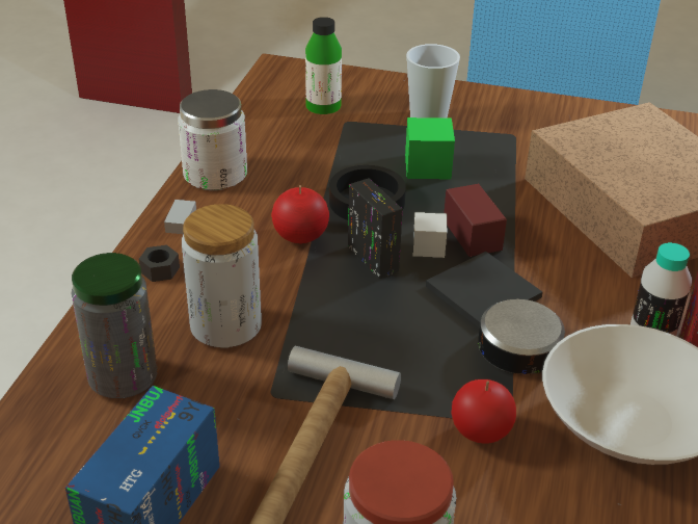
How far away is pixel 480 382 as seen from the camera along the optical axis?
3.136 feet

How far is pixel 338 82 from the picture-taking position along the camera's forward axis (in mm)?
1431

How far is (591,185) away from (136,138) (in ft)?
6.27

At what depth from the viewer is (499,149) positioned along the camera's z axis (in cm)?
138.3

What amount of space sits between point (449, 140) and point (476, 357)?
13.28 inches

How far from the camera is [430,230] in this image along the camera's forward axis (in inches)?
46.13

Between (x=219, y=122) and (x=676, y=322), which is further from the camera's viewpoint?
(x=219, y=122)

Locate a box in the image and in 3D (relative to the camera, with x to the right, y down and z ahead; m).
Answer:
(374, 228), at (0.028, -0.037, 1.130)

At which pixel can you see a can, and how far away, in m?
(518, 335), 1.035 m

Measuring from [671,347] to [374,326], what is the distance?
30.0 cm

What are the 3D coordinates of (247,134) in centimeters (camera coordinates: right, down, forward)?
(-13.8, -17.4, 140.3)

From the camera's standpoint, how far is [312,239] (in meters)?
1.19

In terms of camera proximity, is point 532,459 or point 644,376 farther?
point 644,376

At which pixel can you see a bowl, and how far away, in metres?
(640, 393), 1.018 metres

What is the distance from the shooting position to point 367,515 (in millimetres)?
763

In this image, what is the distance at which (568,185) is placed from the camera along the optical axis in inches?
48.73

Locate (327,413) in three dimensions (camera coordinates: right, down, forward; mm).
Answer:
(-20, 141, 962)

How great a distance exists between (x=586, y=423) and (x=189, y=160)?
583mm

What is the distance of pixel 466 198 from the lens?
1.21m

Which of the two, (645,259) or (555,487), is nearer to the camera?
(555,487)

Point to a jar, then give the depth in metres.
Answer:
[212, 139], 1.242 metres
